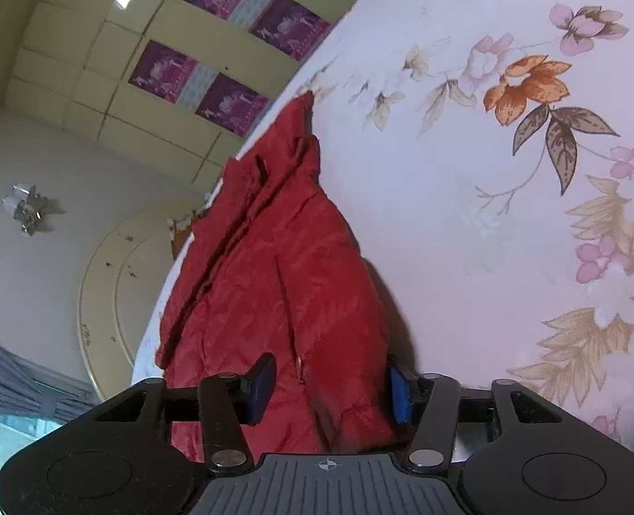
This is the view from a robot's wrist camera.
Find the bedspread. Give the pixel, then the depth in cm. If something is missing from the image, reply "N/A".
[508, 194], 16 cm
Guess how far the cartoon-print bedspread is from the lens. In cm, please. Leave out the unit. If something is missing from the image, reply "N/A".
N/A
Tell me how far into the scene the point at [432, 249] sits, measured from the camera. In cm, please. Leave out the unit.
19
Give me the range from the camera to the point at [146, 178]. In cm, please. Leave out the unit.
242
